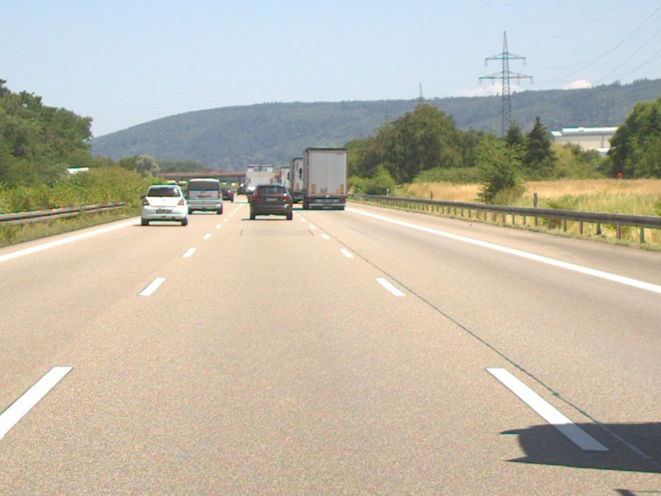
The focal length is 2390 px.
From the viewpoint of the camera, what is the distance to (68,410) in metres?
15.9

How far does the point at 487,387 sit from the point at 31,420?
403 cm

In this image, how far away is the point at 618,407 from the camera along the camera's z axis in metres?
16.4

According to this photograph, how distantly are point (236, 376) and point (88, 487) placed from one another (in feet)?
23.3

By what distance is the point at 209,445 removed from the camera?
1398cm

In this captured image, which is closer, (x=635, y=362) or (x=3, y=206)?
(x=635, y=362)

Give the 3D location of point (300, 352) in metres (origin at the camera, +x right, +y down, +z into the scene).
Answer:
(-0.27, 0.93, 21.34)

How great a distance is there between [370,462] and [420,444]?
104 cm

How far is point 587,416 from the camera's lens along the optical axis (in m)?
15.8

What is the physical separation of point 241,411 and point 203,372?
3247 mm

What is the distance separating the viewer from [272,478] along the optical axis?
12.5 meters

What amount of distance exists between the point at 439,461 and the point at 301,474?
1.02 metres

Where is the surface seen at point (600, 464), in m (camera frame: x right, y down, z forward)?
(1.48, 1.18, 13.20)

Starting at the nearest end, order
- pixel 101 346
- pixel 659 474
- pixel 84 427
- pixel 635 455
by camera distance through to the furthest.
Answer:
pixel 659 474 < pixel 635 455 < pixel 84 427 < pixel 101 346

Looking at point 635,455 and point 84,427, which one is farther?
point 84,427

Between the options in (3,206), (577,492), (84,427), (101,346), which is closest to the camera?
(577,492)

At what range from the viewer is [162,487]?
1206 centimetres

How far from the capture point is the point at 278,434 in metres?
14.6

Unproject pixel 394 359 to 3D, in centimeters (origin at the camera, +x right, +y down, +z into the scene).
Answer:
(56, 96, 2076)

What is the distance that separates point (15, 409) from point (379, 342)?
7.28m

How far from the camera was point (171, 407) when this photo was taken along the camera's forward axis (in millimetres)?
16218

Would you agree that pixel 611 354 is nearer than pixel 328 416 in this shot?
No

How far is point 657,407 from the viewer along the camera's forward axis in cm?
1650
